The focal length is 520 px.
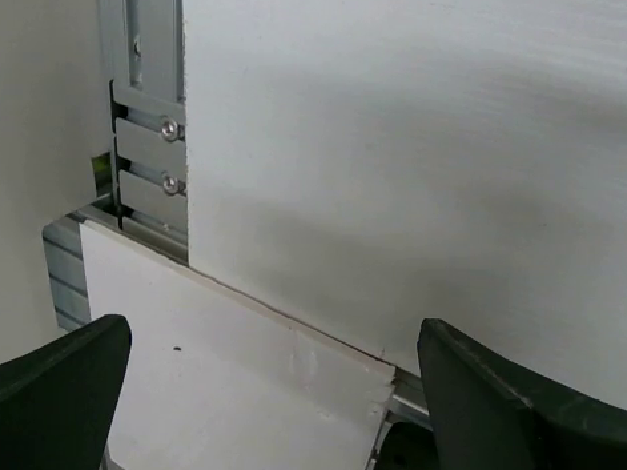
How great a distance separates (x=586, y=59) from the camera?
0.15 meters

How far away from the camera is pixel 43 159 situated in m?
0.28

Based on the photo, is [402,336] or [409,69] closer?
[409,69]

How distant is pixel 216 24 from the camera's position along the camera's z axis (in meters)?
0.20

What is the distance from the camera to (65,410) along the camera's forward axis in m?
0.11

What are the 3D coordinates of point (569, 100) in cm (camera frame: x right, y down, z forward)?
(7.2, -3.8, 15.2)

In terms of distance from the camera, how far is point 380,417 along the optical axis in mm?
233

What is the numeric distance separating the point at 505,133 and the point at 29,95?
0.758 ft

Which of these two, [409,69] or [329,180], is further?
[329,180]

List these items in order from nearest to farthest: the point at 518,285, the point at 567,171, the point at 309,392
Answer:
the point at 567,171 → the point at 518,285 → the point at 309,392

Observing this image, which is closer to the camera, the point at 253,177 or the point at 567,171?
the point at 567,171

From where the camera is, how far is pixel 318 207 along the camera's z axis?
20.9cm

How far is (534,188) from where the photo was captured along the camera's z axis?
166 millimetres

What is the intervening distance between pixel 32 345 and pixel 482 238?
0.955 ft

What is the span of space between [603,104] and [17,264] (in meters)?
0.30

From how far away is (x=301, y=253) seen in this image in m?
0.22

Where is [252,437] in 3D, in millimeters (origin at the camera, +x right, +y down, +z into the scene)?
(-35, 115, 290)

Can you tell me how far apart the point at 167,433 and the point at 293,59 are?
0.857ft

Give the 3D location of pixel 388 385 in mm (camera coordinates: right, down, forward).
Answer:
(32, 65, 224)

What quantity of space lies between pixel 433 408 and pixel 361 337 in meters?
0.09

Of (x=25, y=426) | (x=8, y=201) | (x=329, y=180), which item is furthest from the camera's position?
(x=8, y=201)

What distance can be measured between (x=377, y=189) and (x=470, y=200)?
33mm

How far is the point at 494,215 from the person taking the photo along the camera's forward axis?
6.90 inches
